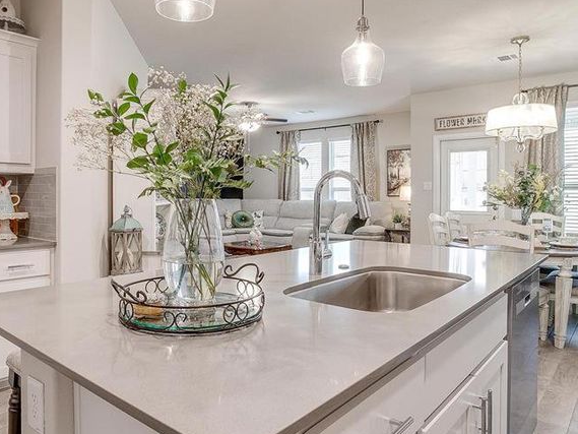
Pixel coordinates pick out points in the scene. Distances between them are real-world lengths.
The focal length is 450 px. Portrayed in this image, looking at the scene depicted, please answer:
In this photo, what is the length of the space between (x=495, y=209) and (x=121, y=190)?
4.93 meters

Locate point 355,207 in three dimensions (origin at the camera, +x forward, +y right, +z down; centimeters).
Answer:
(788, 111, -17)

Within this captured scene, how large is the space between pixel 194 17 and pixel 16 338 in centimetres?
123

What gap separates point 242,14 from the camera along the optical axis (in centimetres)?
364

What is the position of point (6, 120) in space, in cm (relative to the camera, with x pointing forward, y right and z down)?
(279, -191, -65)

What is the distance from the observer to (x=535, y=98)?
19.6 feet

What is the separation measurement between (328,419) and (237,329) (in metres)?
0.35

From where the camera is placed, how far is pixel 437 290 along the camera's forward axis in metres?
1.88

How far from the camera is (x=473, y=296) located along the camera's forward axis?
1460 mm

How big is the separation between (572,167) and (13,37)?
6198 mm

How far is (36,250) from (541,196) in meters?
4.19

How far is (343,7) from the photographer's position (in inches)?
141

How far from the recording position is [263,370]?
0.83 metres

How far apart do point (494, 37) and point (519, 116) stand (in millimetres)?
944

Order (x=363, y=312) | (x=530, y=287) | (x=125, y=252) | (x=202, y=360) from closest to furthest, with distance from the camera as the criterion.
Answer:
(x=202, y=360), (x=363, y=312), (x=530, y=287), (x=125, y=252)

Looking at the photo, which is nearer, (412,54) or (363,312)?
(363,312)

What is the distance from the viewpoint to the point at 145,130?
1.00 meters

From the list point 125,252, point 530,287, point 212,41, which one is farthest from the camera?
point 212,41

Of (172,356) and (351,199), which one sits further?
(351,199)

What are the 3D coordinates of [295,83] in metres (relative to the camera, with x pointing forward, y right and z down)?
(6.02, 0.06, -1.81)

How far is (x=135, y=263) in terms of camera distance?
3064mm

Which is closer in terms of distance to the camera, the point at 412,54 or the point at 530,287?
the point at 530,287

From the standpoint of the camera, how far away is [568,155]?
592cm
